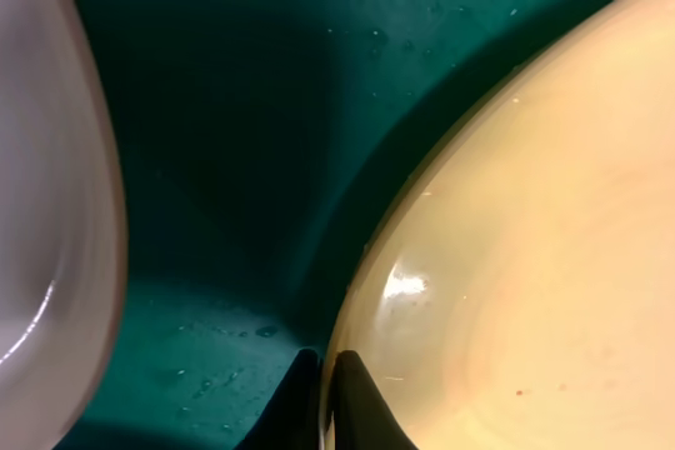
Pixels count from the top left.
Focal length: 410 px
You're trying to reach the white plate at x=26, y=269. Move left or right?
Left for the white plate at x=26, y=269.
